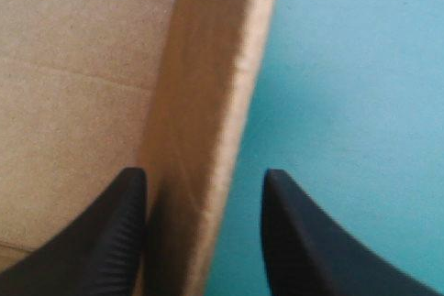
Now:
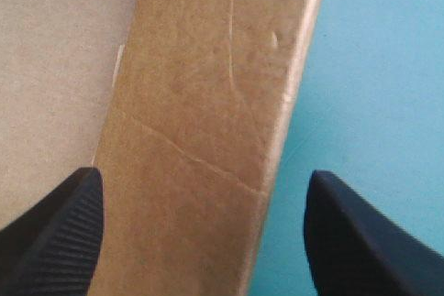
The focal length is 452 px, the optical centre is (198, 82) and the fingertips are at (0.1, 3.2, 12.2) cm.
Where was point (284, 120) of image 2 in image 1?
[240, 99]
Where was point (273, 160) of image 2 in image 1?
[222, 163]
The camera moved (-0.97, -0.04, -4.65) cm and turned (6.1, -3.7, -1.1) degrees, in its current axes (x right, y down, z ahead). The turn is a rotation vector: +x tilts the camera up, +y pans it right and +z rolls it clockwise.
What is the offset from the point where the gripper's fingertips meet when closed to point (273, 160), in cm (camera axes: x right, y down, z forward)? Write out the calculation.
Match in image 1: (222, 163)
Lens distortion: small
With the camera's turn undone = (222, 163) rotated by (-6.1, 3.7, 1.1) degrees = (250, 215)
Parallax in y = 215 - 160 = 55 px
Pixels from centre = 215 - 82 = 133 px
Depth = (focal length * move down - pixels from centre * move ahead) / parallax = (452 * (-0.04) - 133 * (-4.65)) / 55 = (-18.08 - (-618.45)) / 55 = 600.37 / 55 = 10.9 cm
Right of the camera = (x - centre x) * depth / focal length = (273 - 198) * 10.9 / 452 = 1.8 cm
Down from the camera = (y - centre y) * depth / focal length = (160 - 82) * 10.9 / 452 = 1.9 cm
From the fingertips = (right, down, depth) - fingertips = (1.8, 1.9, 10.9) - (0.1, 3.2, 12.2) = (1.7, -1.3, -1.3) cm
Between the fingers? maybe
